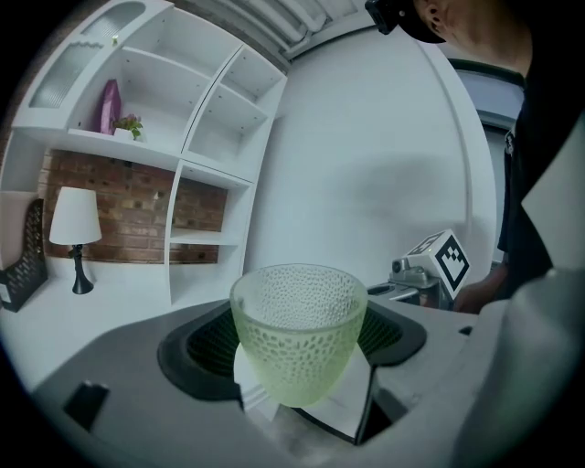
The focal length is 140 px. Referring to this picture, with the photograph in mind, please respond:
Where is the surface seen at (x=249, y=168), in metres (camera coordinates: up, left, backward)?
(0.278, 0.193, -0.555)

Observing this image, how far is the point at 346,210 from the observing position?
0.528 m

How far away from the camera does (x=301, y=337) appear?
60mm

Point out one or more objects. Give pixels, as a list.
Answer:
- pale green dimpled glass cup (299, 328)

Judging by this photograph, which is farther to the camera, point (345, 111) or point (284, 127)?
point (284, 127)

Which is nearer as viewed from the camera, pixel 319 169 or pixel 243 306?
pixel 243 306

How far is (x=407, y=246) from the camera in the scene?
39.7 centimetres

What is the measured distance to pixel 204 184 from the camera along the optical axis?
640mm

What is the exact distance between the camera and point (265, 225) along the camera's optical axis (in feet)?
2.552

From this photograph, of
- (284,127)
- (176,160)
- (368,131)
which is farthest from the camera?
(284,127)

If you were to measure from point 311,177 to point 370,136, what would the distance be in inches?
12.81

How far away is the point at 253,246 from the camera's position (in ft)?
2.714

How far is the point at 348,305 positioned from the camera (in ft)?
0.330

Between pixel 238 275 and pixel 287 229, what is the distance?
316 mm

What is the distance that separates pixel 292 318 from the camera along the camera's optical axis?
12.0 centimetres

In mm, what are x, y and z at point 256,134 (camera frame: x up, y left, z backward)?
(460, 178, -559)

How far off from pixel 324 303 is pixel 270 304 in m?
0.050

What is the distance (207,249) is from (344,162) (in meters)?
0.835
